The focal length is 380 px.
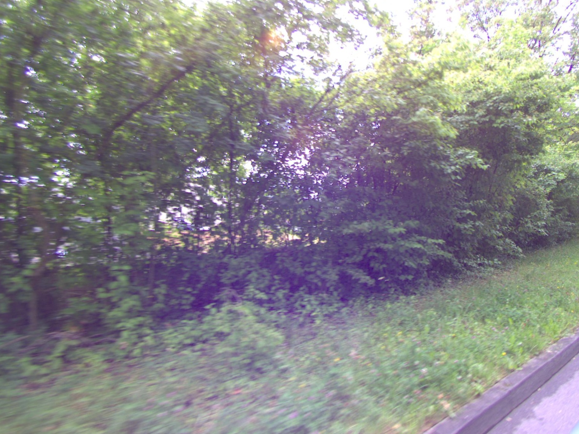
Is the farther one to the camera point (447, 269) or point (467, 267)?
point (467, 267)

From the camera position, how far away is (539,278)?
24.1 ft

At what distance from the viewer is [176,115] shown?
3.99 metres

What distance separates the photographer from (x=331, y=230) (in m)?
5.45

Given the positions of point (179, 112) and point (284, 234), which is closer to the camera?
point (179, 112)

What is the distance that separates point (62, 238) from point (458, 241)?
7.35 m

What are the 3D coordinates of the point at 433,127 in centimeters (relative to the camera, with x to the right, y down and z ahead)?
(185, -110, 482)

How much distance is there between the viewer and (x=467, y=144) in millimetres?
6447

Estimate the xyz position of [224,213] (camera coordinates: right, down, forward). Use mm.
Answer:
(-948, -47, 5598)

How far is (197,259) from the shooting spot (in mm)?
4811

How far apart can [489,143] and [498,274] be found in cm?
279

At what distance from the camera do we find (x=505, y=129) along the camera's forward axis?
6.78m

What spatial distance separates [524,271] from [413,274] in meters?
2.85

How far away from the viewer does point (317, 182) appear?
230 inches

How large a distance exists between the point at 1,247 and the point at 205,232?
2104 millimetres

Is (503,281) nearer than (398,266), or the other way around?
(398,266)

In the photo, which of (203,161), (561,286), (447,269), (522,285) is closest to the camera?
(203,161)

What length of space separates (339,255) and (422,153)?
2138mm

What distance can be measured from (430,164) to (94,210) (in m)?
4.49

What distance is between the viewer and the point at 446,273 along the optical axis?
787 centimetres

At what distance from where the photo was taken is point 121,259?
4.59 m

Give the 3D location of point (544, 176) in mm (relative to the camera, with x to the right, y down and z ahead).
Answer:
(7415, -1139, 10824)

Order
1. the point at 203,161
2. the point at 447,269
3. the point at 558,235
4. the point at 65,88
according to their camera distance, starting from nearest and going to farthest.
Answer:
the point at 65,88 < the point at 203,161 < the point at 447,269 < the point at 558,235
